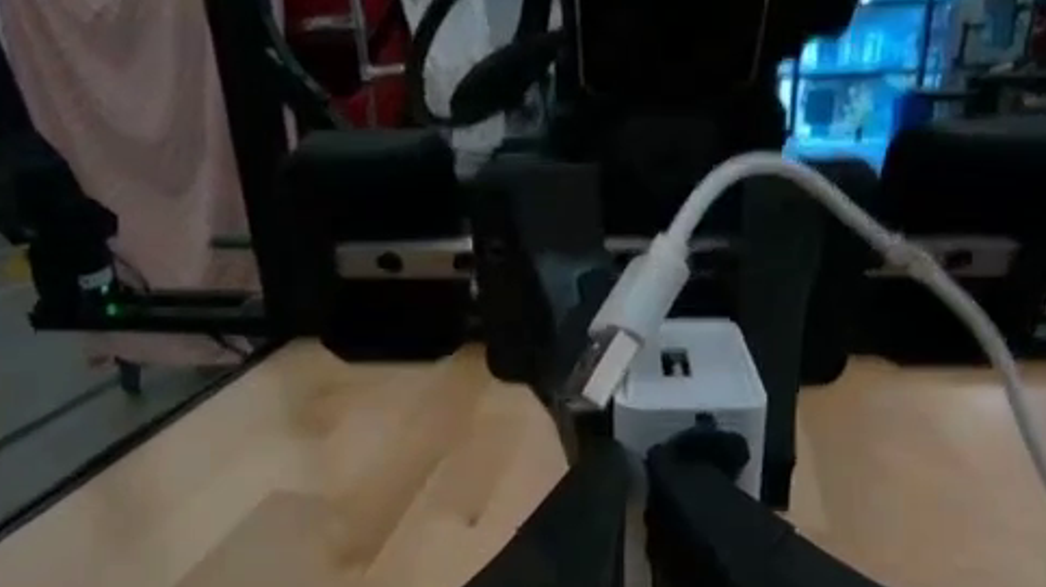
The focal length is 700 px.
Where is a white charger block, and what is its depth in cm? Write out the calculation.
Location: (694, 375)
Edge pixels: (617, 399), (766, 410)
Size in the image = √((766 − 617)² + (410 − 399)²) = 149 px
Actual size ≈ 2.2 cm
Distance from the camera = focal length × actual size ÷ size in the image = 700 × 2.2 ÷ 149 = 10.3 cm
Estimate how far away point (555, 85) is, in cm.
18.0
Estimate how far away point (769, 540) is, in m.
0.07
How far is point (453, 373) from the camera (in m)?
0.53
